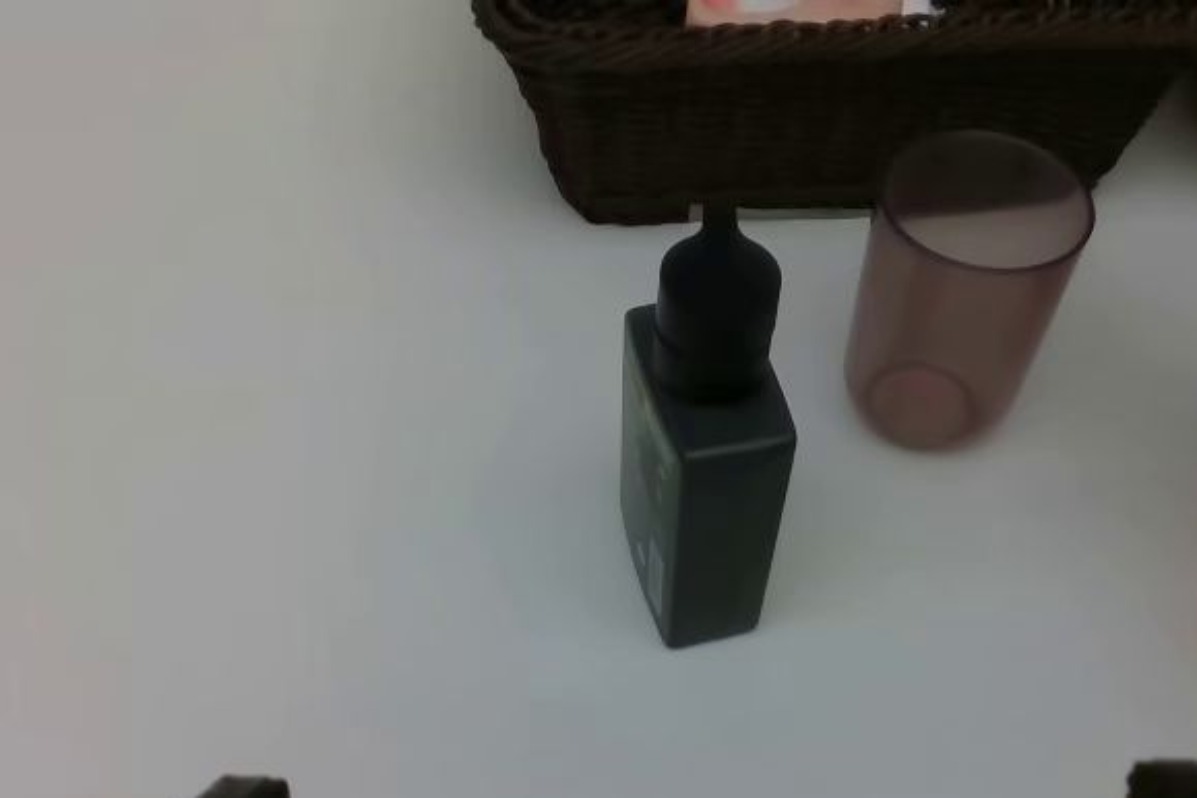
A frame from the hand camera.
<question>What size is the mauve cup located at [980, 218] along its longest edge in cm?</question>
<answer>roughly 11.2 cm</answer>
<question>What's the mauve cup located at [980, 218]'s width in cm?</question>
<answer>roughly 6.5 cm</answer>
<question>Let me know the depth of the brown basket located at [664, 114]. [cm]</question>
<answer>roughly 47.0 cm</answer>
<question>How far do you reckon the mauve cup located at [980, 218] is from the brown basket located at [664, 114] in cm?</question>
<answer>roughly 12.9 cm</answer>
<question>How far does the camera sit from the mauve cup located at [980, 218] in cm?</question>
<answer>roughly 41.4 cm</answer>
